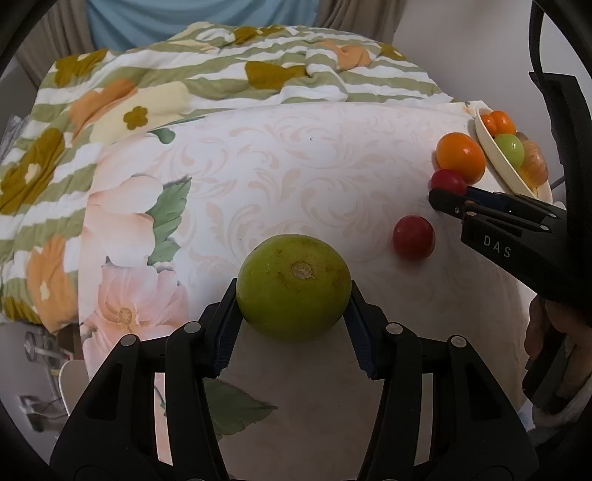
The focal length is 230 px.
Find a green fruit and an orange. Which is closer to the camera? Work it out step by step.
Green fruit: at (295, 281), depth ≈ 8.4 cm
Orange: at (459, 154), depth ≈ 16.0 cm
Compare the depths: 8.4 < 16.0
Closer: green fruit
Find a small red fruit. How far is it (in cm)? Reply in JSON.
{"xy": [414, 238], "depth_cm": 13.1}
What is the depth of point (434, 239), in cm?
13.7
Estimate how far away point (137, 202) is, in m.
0.147
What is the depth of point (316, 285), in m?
0.085
